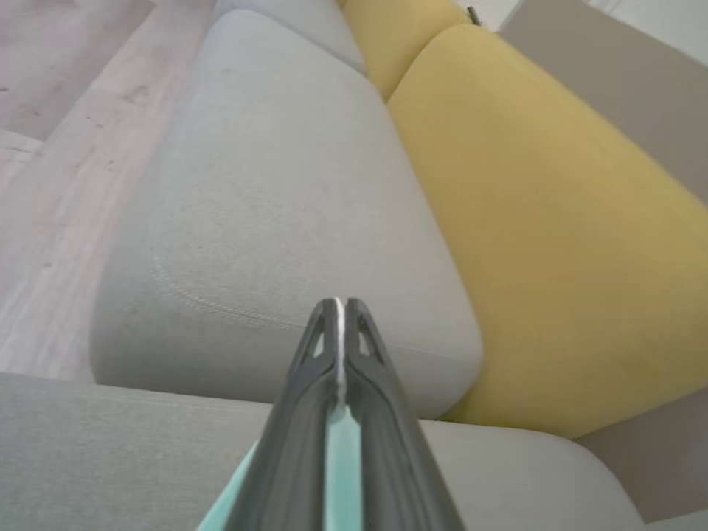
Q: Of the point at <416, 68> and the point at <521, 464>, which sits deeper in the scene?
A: point at <416, 68>
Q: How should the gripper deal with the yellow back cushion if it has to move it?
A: Grip it gently by an edge and pull slowly so the fabric doesn't get snagged or torn.
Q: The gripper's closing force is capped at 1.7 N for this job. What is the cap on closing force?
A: 1.7 N
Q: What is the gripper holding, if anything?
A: Nothing that can be seen
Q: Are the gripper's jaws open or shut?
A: The jaws look shut, with their tips close together.
